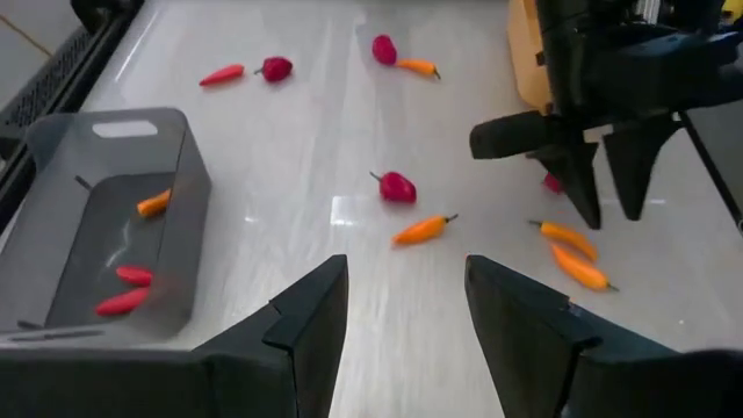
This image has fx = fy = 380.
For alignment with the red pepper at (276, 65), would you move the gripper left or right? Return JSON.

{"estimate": "left"}

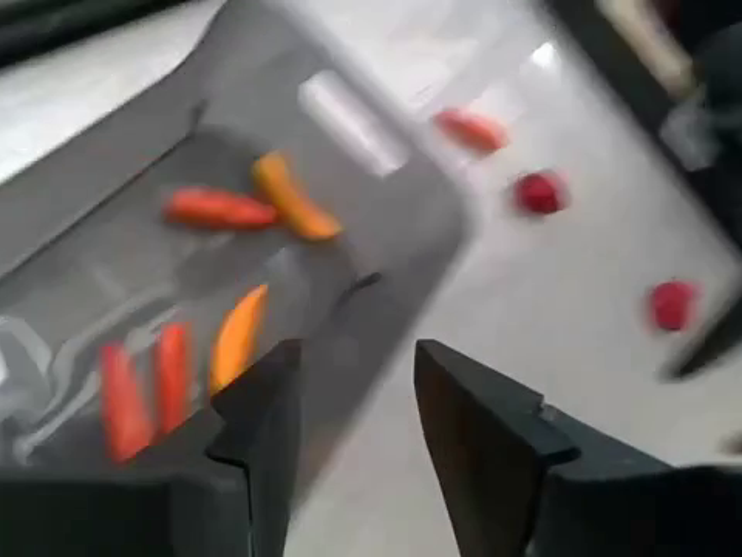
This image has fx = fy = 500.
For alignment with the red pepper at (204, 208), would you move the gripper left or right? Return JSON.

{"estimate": "left"}

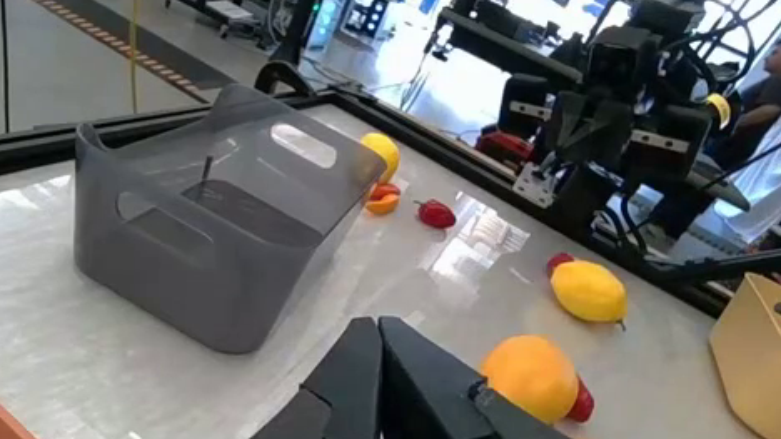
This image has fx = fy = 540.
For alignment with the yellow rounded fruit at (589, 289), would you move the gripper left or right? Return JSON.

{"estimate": "right"}

